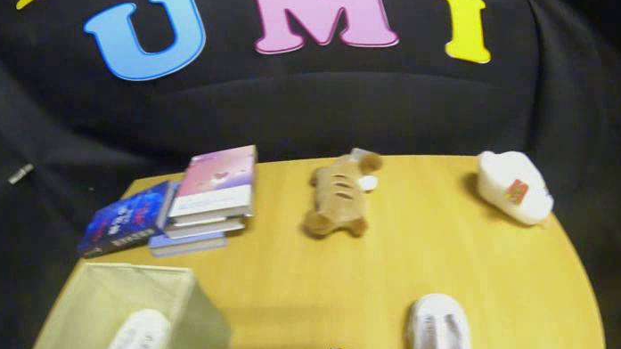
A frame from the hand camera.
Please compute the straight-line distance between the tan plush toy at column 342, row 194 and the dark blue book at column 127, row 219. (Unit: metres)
~0.451 metres.
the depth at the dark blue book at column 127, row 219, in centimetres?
~53.4 centimetres.
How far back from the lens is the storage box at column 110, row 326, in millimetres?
~291 millimetres.
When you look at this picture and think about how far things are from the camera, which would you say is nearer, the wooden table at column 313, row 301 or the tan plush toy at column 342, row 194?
The wooden table.
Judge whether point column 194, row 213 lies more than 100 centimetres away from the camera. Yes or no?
No.
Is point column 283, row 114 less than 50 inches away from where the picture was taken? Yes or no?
Yes.
